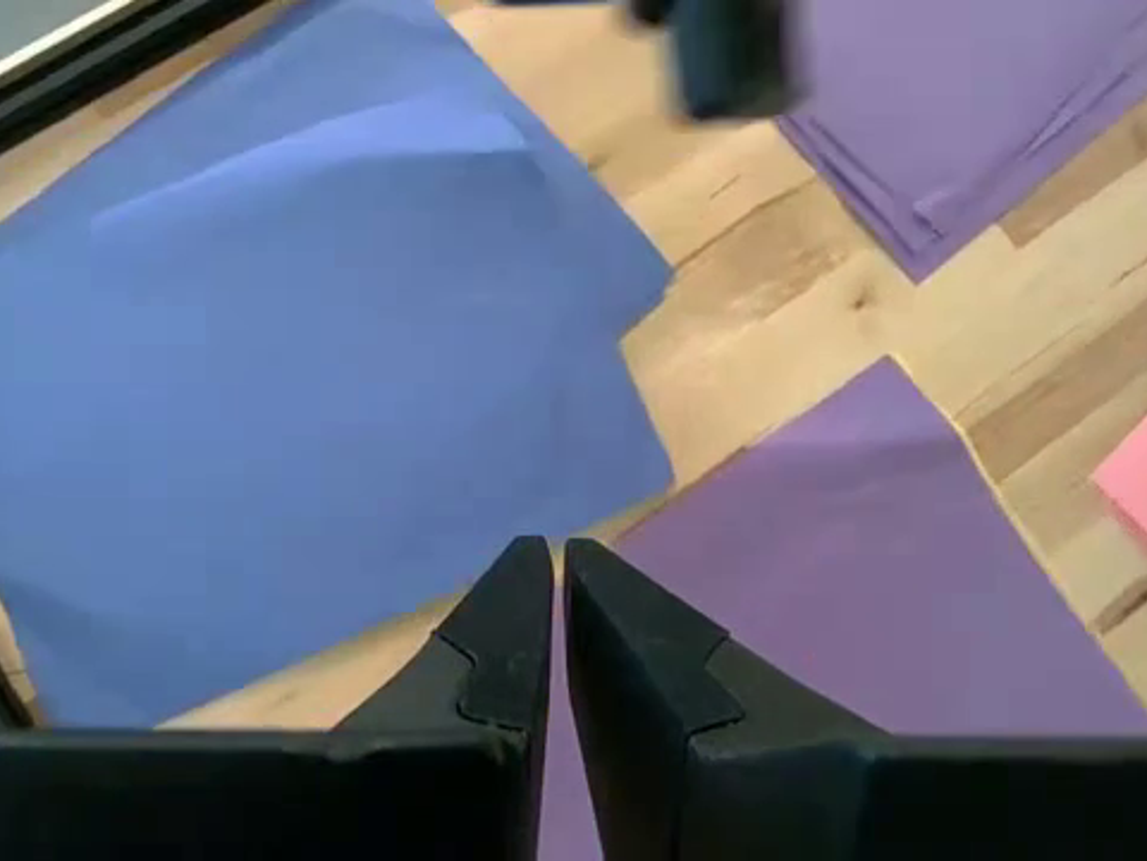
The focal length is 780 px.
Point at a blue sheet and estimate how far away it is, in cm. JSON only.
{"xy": [264, 367], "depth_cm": 36.4}
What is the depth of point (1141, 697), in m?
0.37
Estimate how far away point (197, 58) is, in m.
0.38
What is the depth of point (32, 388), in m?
0.36
